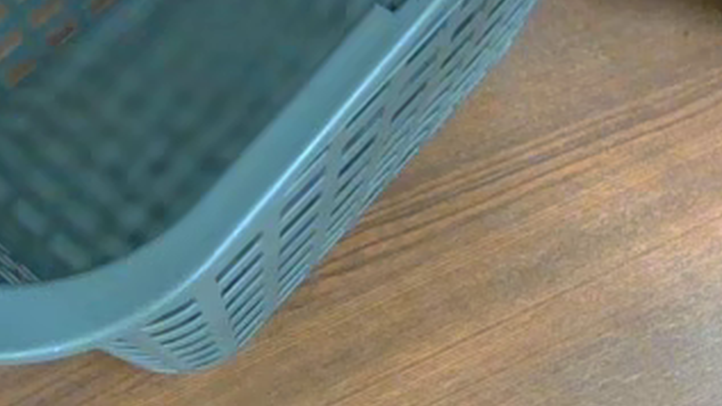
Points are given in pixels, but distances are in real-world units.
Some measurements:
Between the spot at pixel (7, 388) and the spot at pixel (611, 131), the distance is 43 centimetres.
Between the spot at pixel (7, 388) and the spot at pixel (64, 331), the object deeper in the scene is the spot at pixel (7, 388).
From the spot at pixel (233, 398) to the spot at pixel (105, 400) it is 8 centimetres.
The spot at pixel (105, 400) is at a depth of 43 centimetres.
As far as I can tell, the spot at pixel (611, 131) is 53 centimetres from the camera.
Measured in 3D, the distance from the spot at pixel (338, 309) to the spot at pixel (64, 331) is 30 centimetres.
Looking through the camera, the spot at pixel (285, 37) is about 52 centimetres away.
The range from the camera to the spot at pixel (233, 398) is 44 centimetres.
